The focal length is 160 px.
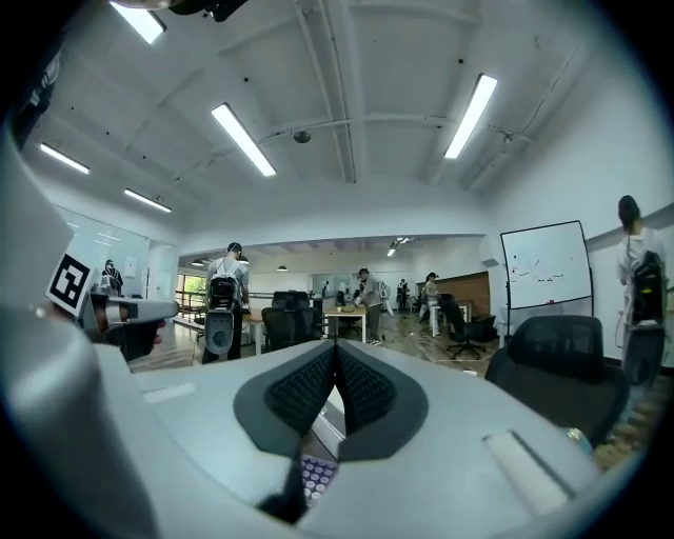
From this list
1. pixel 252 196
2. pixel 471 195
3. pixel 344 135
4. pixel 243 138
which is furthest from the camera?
pixel 252 196

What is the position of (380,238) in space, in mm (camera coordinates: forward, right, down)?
(2871, 791, -497)

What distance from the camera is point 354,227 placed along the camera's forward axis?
289.7cm

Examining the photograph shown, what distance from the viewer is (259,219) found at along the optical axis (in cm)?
325.2

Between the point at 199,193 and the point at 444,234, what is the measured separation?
583.4cm

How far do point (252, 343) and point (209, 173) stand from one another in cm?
371.5

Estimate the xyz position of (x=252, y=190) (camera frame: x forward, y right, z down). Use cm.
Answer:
(339.2, -209.1, -183.4)

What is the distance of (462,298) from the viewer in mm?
3510

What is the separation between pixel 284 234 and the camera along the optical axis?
3109 mm

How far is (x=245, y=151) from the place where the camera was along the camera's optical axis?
60.29 inches

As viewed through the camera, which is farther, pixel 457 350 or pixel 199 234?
pixel 199 234

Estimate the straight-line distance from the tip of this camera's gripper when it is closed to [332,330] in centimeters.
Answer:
361.4

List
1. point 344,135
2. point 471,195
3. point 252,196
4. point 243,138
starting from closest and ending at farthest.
point 243,138 → point 344,135 → point 471,195 → point 252,196

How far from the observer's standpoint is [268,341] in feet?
4.949

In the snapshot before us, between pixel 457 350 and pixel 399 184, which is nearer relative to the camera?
pixel 457 350

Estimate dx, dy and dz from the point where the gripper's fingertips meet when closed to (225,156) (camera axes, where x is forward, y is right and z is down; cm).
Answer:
(153.4, -151.6, -153.4)

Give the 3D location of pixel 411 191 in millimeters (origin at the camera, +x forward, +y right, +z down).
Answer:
(2812, 1444, -1464)

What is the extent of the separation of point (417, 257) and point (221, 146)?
221.45 inches

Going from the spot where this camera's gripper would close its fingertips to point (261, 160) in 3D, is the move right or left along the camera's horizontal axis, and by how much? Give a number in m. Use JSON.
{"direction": "left", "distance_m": 0.991}

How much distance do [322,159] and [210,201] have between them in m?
3.517

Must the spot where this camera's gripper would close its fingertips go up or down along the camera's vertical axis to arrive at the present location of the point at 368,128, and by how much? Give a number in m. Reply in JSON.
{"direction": "up", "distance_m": 2.070}

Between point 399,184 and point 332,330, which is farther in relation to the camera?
point 332,330

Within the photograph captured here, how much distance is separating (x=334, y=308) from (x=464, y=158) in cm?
376.6

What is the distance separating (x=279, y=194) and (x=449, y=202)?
11.688ft

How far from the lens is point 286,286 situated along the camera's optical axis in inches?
202.49

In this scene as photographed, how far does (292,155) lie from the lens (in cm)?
246.2

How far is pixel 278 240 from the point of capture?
3.115m
